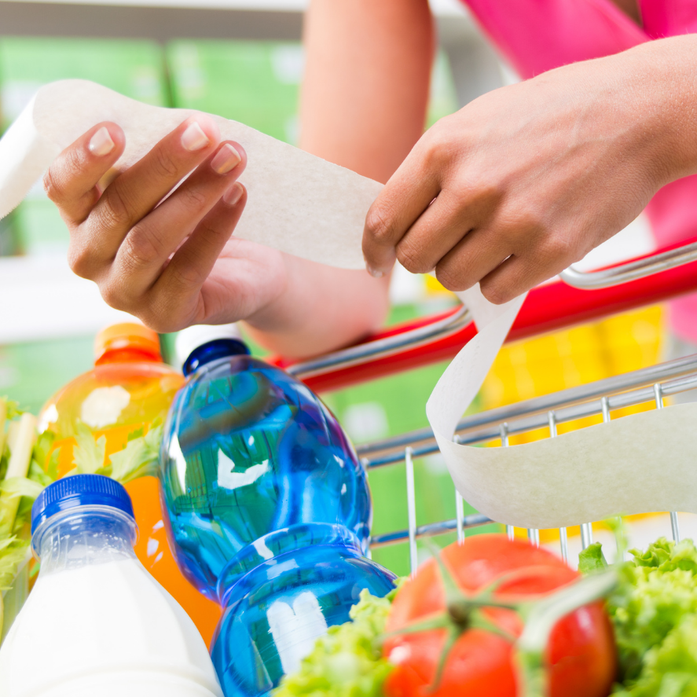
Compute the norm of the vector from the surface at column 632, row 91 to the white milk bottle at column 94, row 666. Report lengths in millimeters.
It's about 373 mm.
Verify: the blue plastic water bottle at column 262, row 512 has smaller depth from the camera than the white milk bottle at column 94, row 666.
No
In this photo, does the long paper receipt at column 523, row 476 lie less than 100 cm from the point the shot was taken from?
Yes
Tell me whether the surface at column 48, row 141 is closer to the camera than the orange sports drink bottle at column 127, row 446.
Yes
